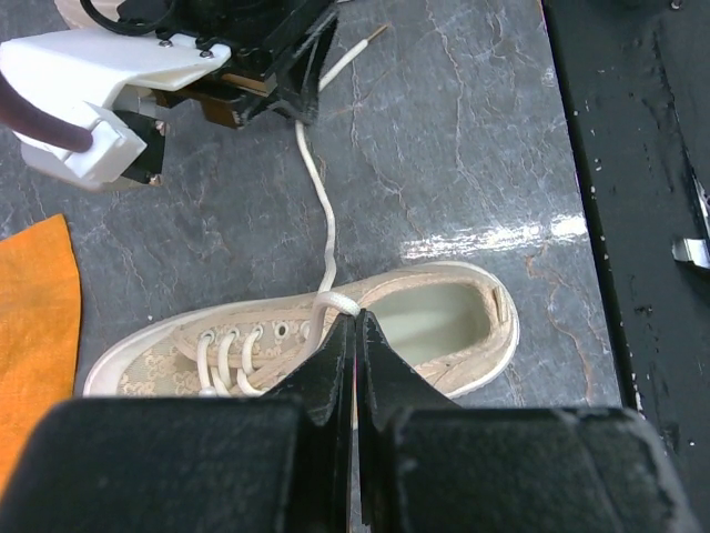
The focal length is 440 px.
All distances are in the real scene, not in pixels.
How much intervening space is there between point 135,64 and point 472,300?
0.176m

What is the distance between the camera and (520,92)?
0.962 ft

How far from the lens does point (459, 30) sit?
306 mm

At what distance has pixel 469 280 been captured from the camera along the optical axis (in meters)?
0.190

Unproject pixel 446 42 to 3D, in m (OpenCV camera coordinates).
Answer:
(0.060, -0.159, 0.305)

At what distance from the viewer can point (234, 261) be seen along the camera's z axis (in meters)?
0.293

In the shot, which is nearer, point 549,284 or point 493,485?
point 493,485

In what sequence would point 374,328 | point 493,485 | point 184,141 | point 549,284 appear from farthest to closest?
point 184,141 → point 549,284 → point 374,328 → point 493,485

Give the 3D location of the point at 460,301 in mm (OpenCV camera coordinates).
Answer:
(52, 17, 227)

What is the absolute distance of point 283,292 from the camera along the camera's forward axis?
0.286m

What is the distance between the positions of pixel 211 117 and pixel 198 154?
12.1 centimetres

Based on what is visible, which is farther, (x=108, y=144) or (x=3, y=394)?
(x=3, y=394)

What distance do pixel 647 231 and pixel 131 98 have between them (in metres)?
0.287

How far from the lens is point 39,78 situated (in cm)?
14.6

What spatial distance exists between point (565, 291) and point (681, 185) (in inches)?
3.93

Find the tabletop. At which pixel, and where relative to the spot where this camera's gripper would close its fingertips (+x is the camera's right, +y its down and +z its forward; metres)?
(466, 144), offset (0.072, -0.101, 0.142)

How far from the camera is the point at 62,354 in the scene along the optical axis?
0.285 m

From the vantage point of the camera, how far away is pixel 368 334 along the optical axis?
12.1 centimetres
